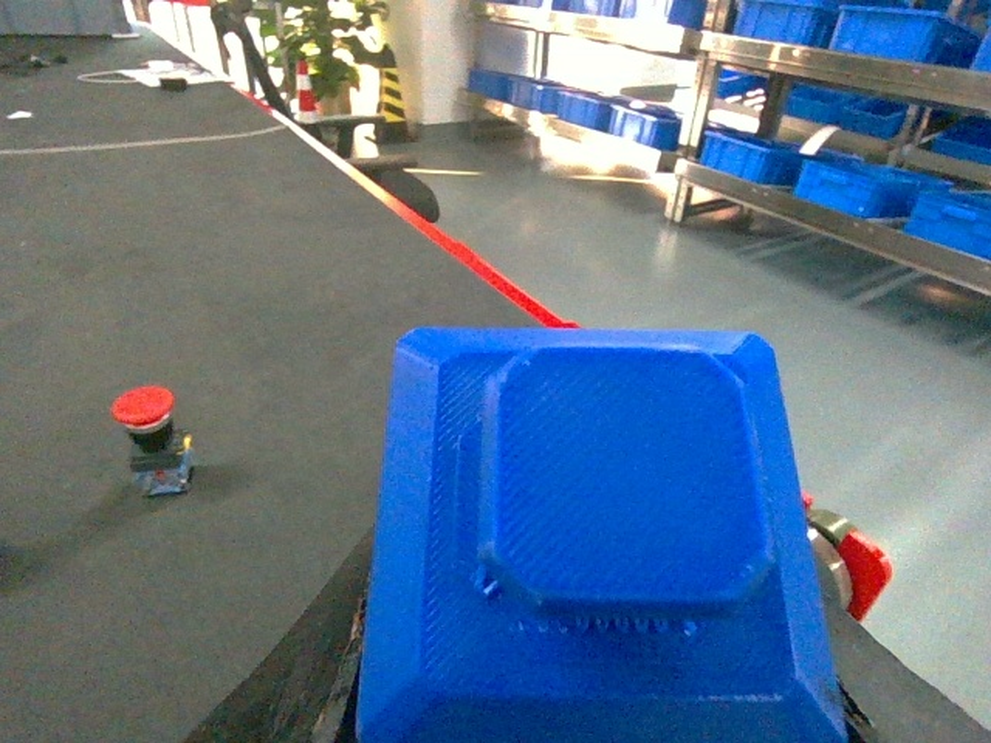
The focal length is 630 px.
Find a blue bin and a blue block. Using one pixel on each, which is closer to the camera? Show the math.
Blue bin: pixel (926, 37), depth ~ 213.1 cm
Blue block: pixel (593, 568), depth ~ 5.9 cm
Compare the depths: 5.9 < 213.1
Closer: blue block
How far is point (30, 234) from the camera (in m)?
0.853
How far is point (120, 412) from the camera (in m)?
0.419
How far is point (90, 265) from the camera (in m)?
0.787
